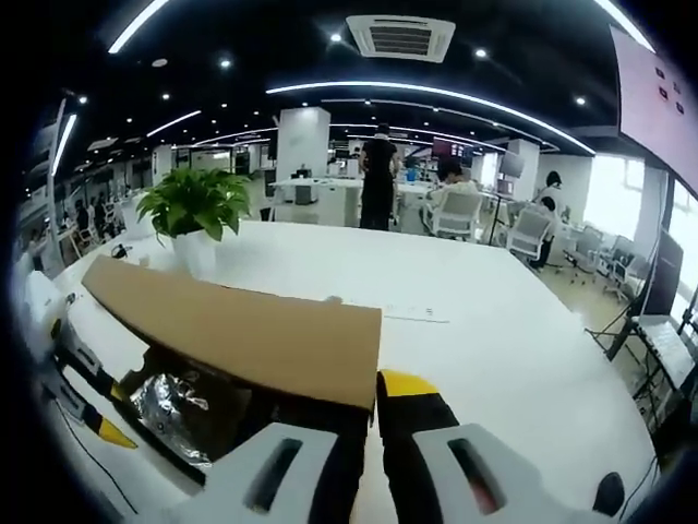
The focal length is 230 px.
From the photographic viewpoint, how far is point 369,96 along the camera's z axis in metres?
4.032

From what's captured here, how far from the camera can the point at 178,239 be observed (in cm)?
47.4

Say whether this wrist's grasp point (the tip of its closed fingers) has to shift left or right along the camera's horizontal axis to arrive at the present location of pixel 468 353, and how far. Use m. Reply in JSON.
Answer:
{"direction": "right", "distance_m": 0.175}

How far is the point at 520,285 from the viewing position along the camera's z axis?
63.6cm

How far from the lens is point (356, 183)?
325.5 centimetres

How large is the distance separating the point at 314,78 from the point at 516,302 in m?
4.244

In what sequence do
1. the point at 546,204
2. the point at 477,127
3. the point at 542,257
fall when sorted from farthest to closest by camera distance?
the point at 477,127
the point at 542,257
the point at 546,204

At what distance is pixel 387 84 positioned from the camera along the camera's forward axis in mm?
2968

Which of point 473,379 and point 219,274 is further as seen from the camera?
point 219,274

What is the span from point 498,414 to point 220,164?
22.779 feet

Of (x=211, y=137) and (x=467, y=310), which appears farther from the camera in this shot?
(x=211, y=137)

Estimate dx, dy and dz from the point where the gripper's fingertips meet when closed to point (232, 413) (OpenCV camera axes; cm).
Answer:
(-15.7, 10.4, 5.3)

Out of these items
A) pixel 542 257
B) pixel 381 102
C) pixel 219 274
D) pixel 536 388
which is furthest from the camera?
pixel 381 102

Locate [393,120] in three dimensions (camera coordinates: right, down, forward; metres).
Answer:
(0.761, -4.203, 5.640)

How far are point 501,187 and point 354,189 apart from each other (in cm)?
222.5

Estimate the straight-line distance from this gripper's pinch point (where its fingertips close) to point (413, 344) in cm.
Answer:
28.8

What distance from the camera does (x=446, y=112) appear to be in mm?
4509

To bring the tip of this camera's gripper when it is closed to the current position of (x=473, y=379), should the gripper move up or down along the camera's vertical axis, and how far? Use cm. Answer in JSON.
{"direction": "down", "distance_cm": 12.9}

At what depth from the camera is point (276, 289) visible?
1.700 feet

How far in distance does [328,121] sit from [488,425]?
6314 mm

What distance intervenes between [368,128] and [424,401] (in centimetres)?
650.5

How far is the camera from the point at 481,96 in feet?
9.334

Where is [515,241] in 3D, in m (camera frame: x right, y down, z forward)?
(1.729, -0.289, 2.269)

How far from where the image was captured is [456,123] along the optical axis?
17.070 ft

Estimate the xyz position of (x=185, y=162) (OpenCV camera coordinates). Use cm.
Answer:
(-522.0, -302.0, 457.6)

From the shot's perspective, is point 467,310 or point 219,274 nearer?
point 467,310

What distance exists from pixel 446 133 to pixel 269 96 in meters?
4.885
